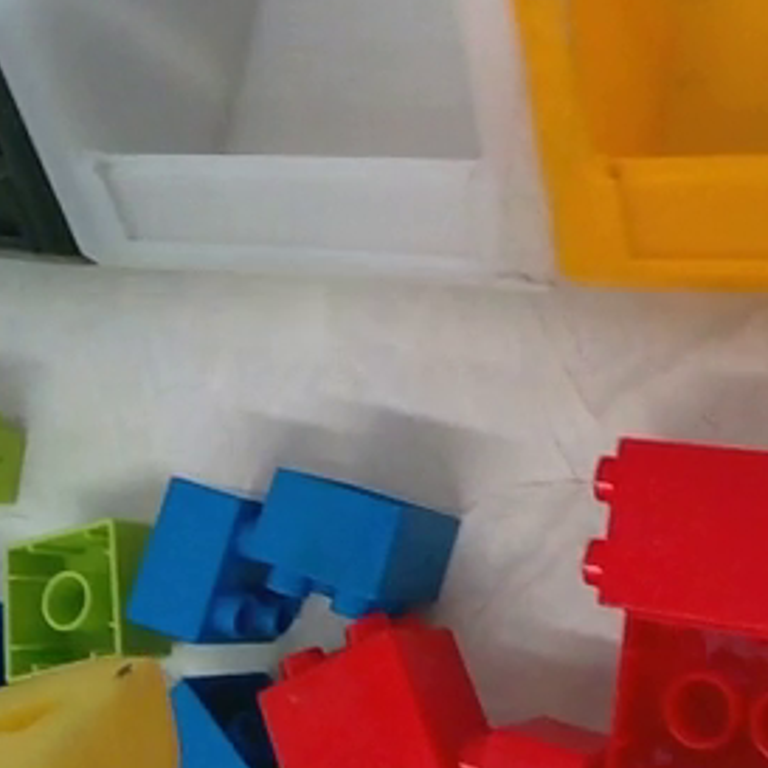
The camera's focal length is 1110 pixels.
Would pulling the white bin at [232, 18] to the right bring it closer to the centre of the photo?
yes

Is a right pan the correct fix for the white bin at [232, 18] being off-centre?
no

